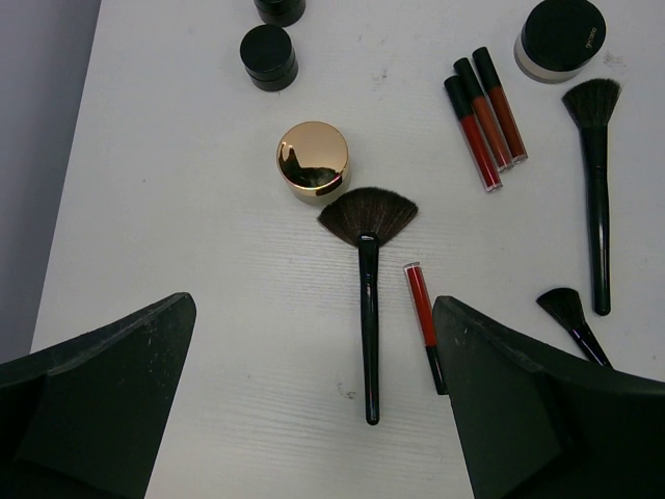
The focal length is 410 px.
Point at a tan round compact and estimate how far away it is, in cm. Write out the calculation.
Location: (313, 151)
Opposite edges: (313, 122), (313, 203)
Size in pixels = 203 − 122 = 81 px
Real size ≈ 6.2 cm
Distance = focal length × real size / size in pixels = 410 × 6.2 / 81 = 31.4 cm
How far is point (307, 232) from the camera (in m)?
0.34
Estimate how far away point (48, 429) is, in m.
0.07
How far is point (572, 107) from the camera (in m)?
0.33
